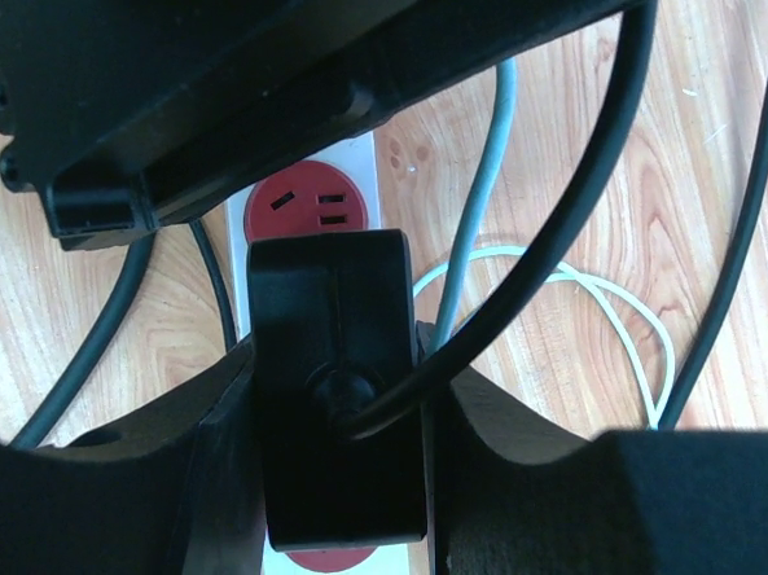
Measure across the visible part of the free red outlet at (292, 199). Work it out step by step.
Physical span ≈ 3.4 cm
Opposite edges: (246, 205), (361, 192)
Span in the image = √((361 − 246)² + (205 − 192)²) = 116 px
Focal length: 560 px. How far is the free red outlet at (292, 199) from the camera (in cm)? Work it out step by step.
Distance = focal length × physical span ÷ span in the image = 560 × 3.4 ÷ 116 = 16.4 cm
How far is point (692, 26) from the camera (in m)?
0.24
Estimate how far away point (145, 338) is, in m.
0.18
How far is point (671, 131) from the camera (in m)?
0.24
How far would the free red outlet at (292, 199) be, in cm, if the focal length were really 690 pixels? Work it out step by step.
Distance = focal length × physical span ÷ span in the image = 690 × 3.4 ÷ 116 = 20.2 cm
